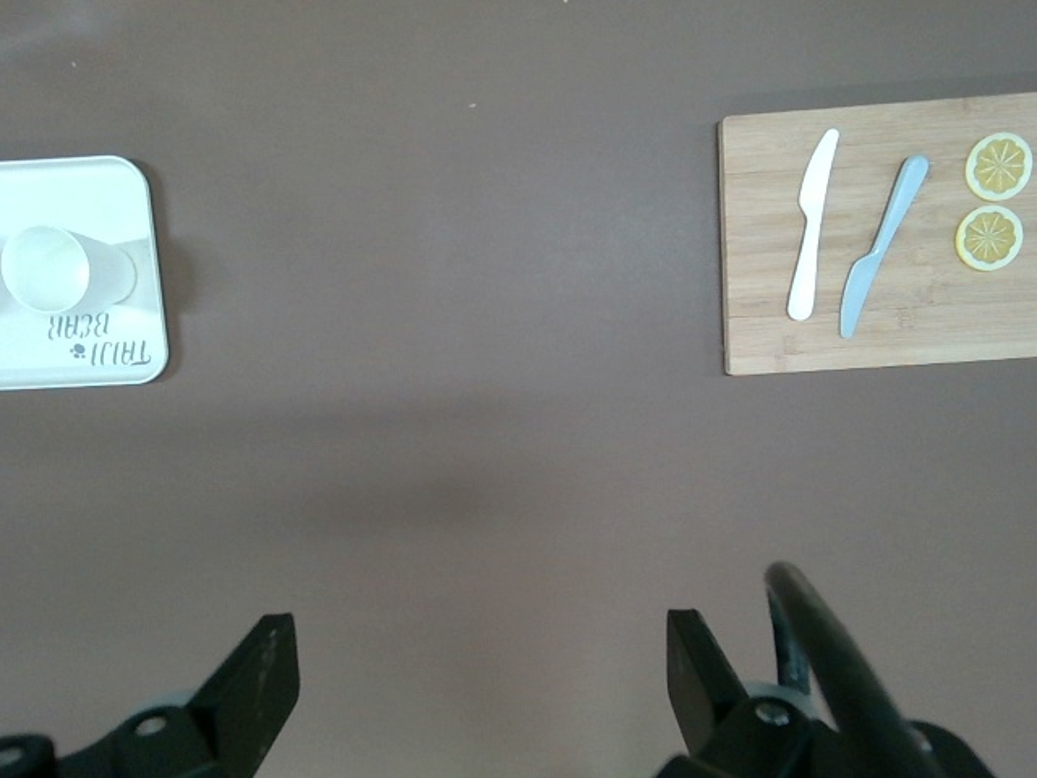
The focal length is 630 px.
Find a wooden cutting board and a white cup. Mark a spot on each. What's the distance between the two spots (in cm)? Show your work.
Wooden cutting board: pixel (934, 308), depth ≈ 58.7 cm
White cup: pixel (59, 271), depth ≈ 57.6 cm
Difference in the image plane ≈ 82.0 cm
Depth difference = 58.7 - 57.6 = 1.1 cm
Distance = √(difference in the image plane² + depth difference²) = √(82.0² + 1.1²) = 82.0 cm
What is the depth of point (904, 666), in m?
0.642
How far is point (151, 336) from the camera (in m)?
0.622
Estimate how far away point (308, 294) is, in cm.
61.5
